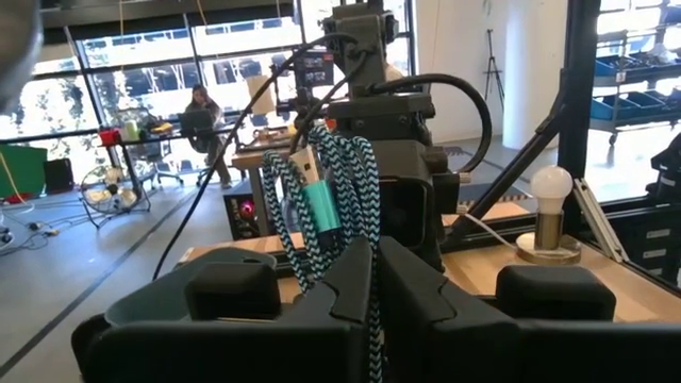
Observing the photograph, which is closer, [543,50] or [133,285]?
[133,285]

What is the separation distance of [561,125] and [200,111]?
347.4 centimetres

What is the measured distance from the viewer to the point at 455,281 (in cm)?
54.6

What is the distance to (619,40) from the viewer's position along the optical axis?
399.9 cm

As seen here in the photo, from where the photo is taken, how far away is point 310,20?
403.3cm

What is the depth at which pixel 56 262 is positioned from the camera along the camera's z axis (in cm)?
283.6

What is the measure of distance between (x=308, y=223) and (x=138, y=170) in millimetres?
4329

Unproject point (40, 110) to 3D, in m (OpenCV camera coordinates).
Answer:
(-3.508, -0.987, 3.960)

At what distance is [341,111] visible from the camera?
0.216 meters

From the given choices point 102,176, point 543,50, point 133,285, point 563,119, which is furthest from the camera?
point 543,50

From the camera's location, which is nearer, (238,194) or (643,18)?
(238,194)

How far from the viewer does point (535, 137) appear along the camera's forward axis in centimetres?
59.5

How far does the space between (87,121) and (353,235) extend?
5.056 metres

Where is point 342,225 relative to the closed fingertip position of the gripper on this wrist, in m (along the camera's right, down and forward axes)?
(-0.010, -0.009, 0.006)

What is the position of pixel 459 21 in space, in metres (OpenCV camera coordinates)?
(1.499, -2.233, 4.410)

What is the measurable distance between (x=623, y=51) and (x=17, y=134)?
717.3 cm

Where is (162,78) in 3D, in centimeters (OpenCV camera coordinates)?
(-214.9, -139.1, 407.1)

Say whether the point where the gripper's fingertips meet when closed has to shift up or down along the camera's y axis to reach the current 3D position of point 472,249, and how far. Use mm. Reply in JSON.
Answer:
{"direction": "down", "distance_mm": 81}

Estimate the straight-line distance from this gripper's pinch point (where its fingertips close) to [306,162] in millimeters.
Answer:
39

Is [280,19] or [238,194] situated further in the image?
[280,19]

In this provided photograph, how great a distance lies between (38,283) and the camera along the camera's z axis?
2.509 metres

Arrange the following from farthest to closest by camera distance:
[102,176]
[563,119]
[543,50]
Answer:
[543,50] > [102,176] > [563,119]

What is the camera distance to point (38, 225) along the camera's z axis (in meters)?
3.433

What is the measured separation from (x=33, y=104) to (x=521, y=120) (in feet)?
18.911

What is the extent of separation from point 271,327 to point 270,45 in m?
4.538

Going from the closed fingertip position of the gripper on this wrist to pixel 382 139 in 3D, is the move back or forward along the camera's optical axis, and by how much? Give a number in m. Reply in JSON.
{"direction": "forward", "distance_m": 0.112}

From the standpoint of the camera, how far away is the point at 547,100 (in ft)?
13.094
